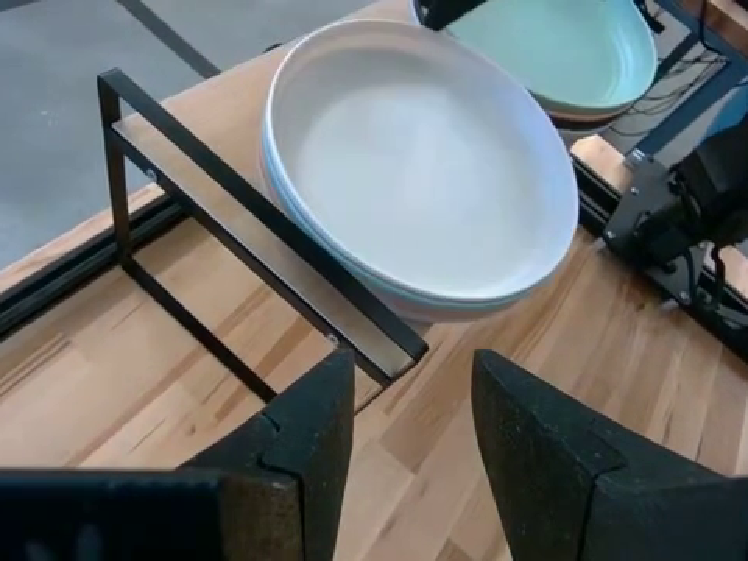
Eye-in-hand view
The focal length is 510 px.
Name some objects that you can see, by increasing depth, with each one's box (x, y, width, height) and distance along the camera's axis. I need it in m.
white plate: [265, 20, 313, 282], 0.296 m
white plate: [447, 0, 211, 117], 0.385 m

